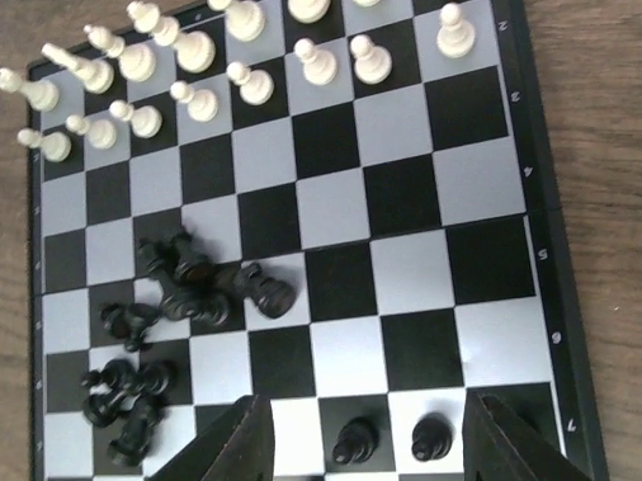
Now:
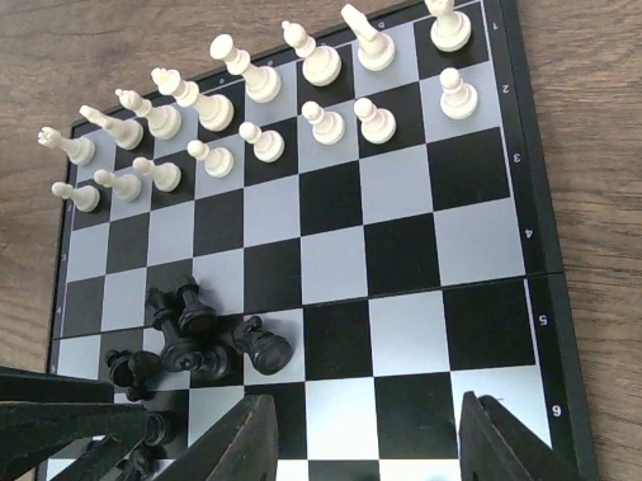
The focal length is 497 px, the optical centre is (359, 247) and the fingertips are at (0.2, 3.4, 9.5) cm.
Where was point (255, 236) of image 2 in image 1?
[248, 182]
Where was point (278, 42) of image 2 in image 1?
out of view
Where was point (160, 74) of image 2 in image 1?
[137, 8]
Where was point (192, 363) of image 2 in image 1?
[193, 312]
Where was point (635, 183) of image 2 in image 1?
[626, 120]
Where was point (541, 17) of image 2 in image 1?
out of view
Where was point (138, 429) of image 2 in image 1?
[140, 380]
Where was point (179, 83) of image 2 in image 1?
[158, 18]
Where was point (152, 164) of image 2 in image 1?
[131, 108]
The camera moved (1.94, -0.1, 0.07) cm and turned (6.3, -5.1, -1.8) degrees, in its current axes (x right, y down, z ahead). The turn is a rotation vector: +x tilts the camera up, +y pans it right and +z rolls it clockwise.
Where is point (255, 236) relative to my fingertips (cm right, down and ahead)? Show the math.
Match in image 1: (248, 182)
Lens distortion: small
Corrected for the turn = (248, 182) rotated by (-6.3, 5.1, 1.8) degrees = (296, 235)
Parallax in x = 296 - 255 = 41 px
Pixels from centre = 296 - 359 = -63 px
Depth = (focal length * move right - pixels from centre * move ahead) / parallax = (497 * 1.94 - (-63) * 0.07) / 41 = (964.18 - (-4.41)) / 41 = 968.59 / 41 = 23.6 cm
Right of the camera = (x - centre x) * depth / focal length = (255 - 359) * 23.6 / 497 = -4.9 cm
Down from the camera = (y - centre y) * depth / focal length = (236 - 247) * 23.6 / 497 = -0.5 cm
From the fingertips = (right, down, depth) - fingertips = (-4.9, -0.5, 23.6) - (0.2, 3.4, 9.5) = (-5.1, -3.9, 14.1) cm
Between the fingers? no
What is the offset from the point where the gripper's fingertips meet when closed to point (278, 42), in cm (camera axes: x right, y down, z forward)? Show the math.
Match in image 1: out of view, so can't triangulate
Estimated depth: about 28.7 cm
Right of the camera = (x - centre x) * depth / focal length = (278 - 359) * 28.7 / 497 = -4.7 cm
Down from the camera = (y - centre y) * depth / focal length = (42 - 247) * 28.7 / 497 = -11.8 cm
From the fingertips = (right, down, depth) - fingertips = (-4.7, -11.8, 28.7) - (0.2, 3.4, 9.5) = (-4.9, -15.2, 19.2) cm
Between the fingers? no
